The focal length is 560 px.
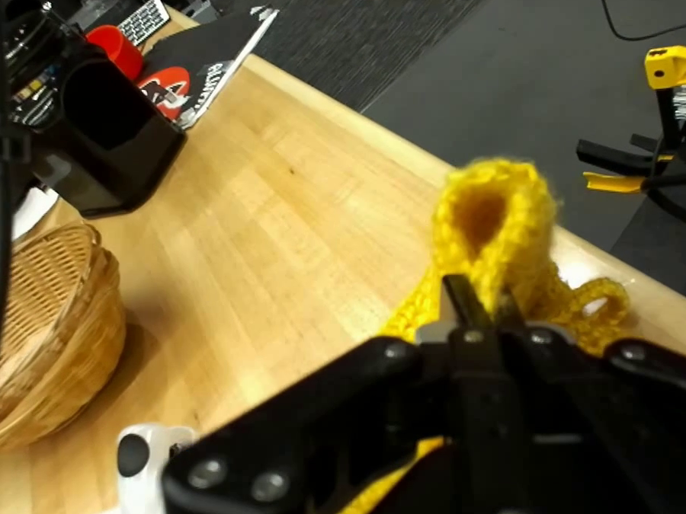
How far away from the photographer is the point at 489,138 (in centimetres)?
191.7

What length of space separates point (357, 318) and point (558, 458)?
24.8 cm

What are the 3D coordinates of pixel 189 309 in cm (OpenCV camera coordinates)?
(-11.6, 4.0, 43.2)

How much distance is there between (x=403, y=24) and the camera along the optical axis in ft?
8.94

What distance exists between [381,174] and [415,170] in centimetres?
2.9

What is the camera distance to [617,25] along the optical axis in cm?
191.6

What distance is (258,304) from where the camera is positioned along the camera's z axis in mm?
394

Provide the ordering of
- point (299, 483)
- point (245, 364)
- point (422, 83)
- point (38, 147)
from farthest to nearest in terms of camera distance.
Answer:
1. point (422, 83)
2. point (38, 147)
3. point (245, 364)
4. point (299, 483)

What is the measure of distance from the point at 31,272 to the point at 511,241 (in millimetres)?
429

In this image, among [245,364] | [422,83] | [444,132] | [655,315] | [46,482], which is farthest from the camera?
[422,83]

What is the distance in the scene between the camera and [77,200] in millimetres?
607

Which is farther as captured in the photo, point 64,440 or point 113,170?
point 113,170

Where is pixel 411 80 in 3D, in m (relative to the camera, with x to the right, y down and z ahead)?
(0.300, -0.766, 2.405)

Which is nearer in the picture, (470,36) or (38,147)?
(38,147)

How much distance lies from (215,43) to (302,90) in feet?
0.87

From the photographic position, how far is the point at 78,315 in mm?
353

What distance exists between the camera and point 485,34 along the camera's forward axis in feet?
7.58

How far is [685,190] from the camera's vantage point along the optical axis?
1.562 feet

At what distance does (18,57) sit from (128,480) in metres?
0.39

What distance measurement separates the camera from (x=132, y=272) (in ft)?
1.68

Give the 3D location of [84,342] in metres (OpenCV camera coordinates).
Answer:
(-0.160, 0.053, 0.358)

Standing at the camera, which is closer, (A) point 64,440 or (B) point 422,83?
(A) point 64,440

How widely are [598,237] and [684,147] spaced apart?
1.02 metres
